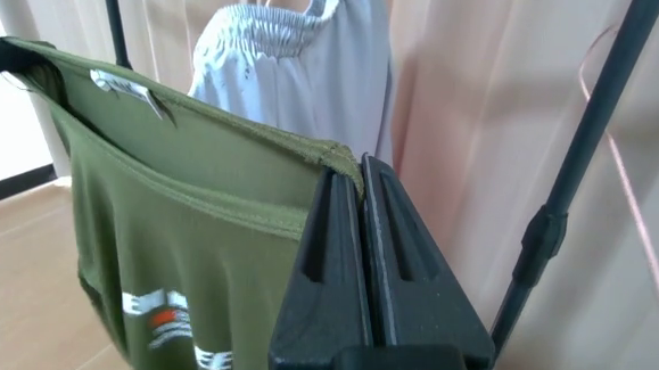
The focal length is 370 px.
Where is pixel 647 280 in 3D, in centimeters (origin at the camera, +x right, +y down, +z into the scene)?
(49.2, 14.8, 57.0)

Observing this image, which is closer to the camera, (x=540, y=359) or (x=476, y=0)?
(x=476, y=0)

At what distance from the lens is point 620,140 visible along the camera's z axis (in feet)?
1.623

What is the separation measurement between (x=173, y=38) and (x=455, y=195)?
62.6 cm

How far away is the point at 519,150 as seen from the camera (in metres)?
0.559

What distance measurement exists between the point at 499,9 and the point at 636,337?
58.7cm

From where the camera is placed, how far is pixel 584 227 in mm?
571

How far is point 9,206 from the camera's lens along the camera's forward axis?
1.480 metres

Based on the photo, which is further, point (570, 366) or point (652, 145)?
point (570, 366)

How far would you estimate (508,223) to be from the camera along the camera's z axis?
2.044 ft

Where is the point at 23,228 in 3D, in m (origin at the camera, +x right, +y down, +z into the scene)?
(-1.149, 0.162, 1.379)

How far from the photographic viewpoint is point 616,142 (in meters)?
0.499

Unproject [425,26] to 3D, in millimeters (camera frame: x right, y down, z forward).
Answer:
(138, -227, 532)

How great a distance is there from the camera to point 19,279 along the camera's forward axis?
1.188 m

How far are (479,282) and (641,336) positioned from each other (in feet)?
0.856

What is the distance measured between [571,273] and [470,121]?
1.033ft

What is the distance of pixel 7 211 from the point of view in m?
1.460

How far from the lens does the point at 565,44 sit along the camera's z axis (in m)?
0.469

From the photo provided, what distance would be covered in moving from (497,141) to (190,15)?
590 mm

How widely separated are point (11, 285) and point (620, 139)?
1604 millimetres

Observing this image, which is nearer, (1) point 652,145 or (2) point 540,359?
(1) point 652,145
